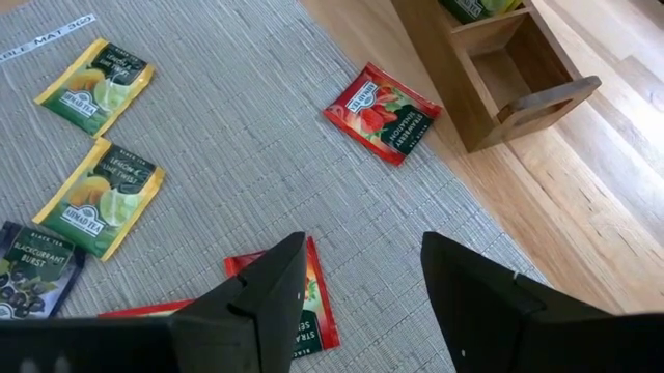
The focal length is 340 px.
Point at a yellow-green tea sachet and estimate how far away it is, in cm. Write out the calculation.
Position in the image: (95, 207)
Edge pixels: (70, 240), (131, 153)
Apparent size = √((131 − 70)² + (240 − 153)²) = 106 px
Actual size ≈ 7.4 cm
Depth = focal length × actual size ÷ apparent size = 340 × 7.4 ÷ 106 = 23.7 cm
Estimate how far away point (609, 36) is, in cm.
31.0
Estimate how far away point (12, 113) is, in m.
0.270
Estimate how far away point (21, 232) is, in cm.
23.6
